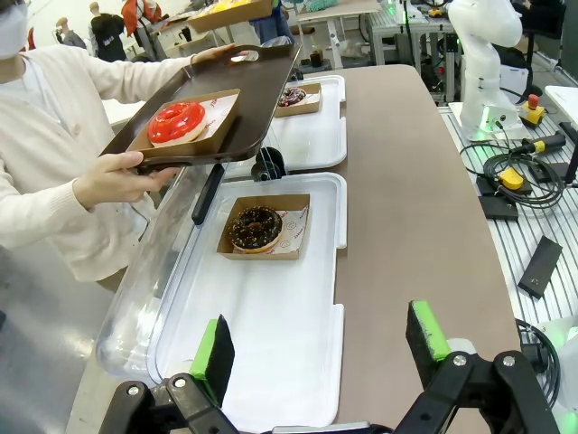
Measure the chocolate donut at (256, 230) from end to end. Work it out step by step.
Physical span ~ 9.3 cm
Edges: (238, 248), (275, 210)
Apparent span = sqrt((275 - 238)**2 + (248 - 210)**2) = 53 px
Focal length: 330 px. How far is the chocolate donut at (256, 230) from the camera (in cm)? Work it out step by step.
Depth = focal length * physical span / apparent span = 330 * 9.3 / 53 = 57.9 cm
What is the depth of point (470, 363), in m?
0.085
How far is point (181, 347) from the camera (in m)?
0.448
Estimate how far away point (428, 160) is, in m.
0.617
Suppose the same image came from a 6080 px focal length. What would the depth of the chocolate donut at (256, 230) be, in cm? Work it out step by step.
Depth = focal length * physical span / apparent span = 6080 * 9.3 / 53 = 1066.9 cm
